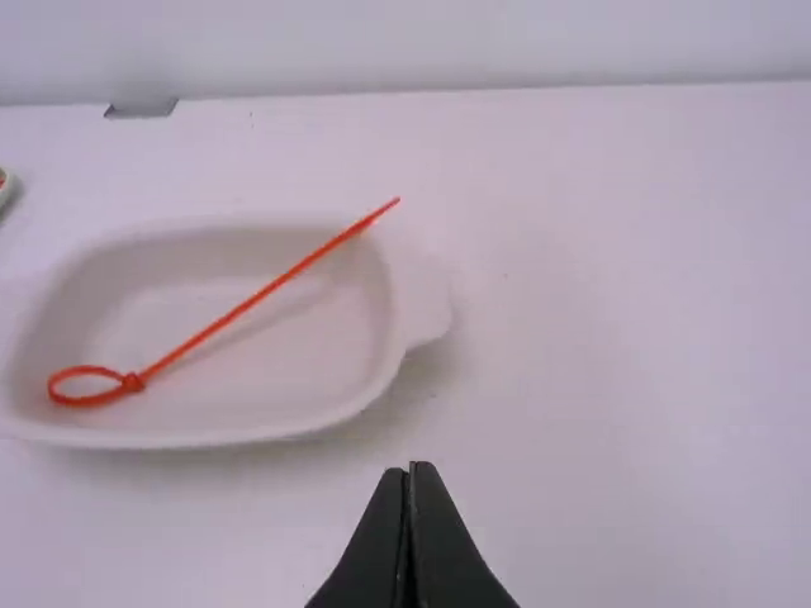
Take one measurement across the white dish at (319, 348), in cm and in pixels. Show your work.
True size ≈ 20.9 cm
Edges: (14, 341), (447, 327)
Size in the image = sqrt((447 - 14)^2 + (341 - 327)^2) = 433 px
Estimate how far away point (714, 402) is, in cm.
25.0
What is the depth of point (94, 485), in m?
0.227
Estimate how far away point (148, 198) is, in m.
0.376
